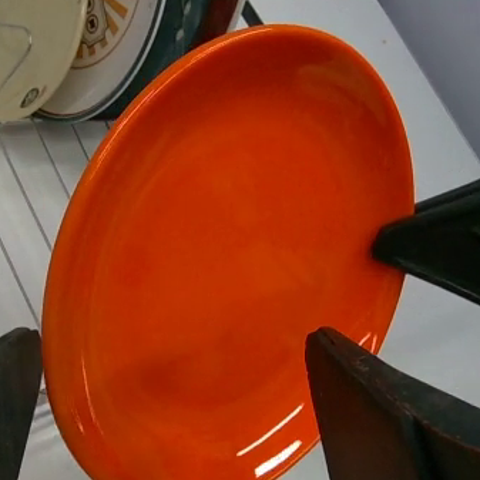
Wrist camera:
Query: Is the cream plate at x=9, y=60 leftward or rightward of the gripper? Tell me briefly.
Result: Easy: left.
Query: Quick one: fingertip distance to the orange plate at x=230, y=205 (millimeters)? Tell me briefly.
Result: Close to 44 mm.
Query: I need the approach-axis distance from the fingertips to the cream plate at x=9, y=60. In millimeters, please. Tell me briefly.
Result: 275 mm forward.
